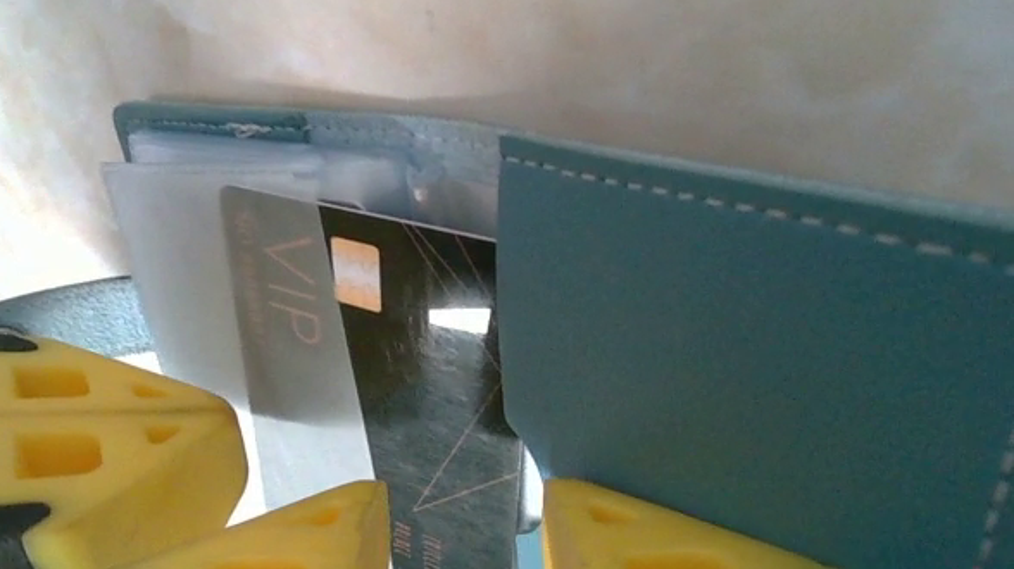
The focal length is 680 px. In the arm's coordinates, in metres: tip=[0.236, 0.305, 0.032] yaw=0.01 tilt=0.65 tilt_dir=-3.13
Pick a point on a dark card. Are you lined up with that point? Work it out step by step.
Dark card: at (428, 387)
Going straight down, the gripper lands at: (507, 470)
Gap right in the image ≈ -0.014 m
Gap up in the image ≈ 0.010 m
Image right, in the arm's axes = (cos(yaw), sin(yaw)) = (cos(0.01), sin(0.01)) = (1.000, 0.010)
Image up, in the arm's axes = (-sin(yaw), cos(yaw)) = (-0.010, 1.000)
Move = gap right * image right + gap up * image up = -0.014 * (1.000, 0.010) + 0.010 * (-0.010, 1.000) = (-0.014, 0.010) m
New position = tip + move = (0.236, 0.305) + (-0.014, 0.010) = (0.222, 0.315) m
Distance to move = sqrt((-0.014)^2 + 0.010^2) = 0.017 m
Lined up (within 0.02 m)? 0.017 < 0.02, so yes
